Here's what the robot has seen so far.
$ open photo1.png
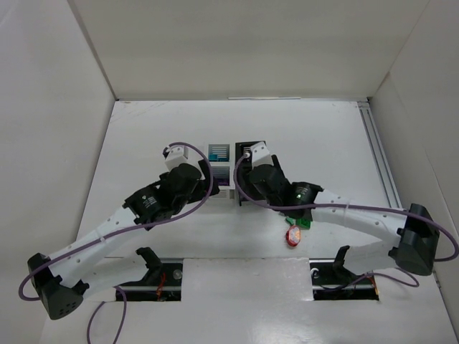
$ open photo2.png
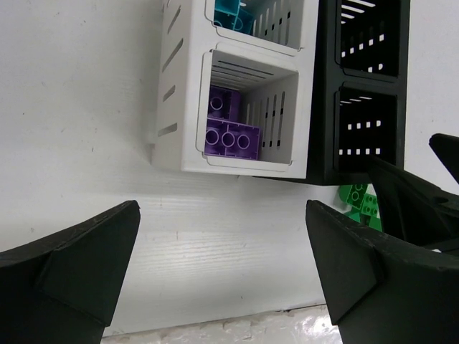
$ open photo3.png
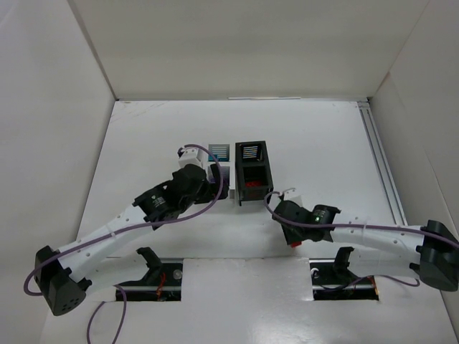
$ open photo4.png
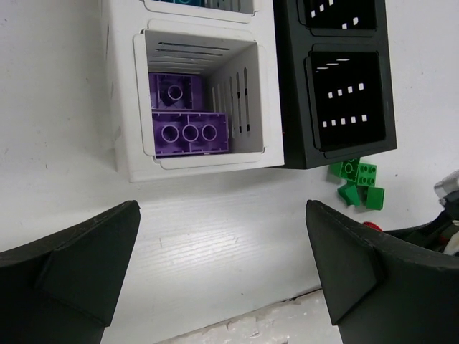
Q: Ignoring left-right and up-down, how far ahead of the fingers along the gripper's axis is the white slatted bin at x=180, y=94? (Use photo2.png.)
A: 0.09 m
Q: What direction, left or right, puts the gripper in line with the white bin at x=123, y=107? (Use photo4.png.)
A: left
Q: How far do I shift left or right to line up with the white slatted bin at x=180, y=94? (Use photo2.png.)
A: 0.03 m to the left
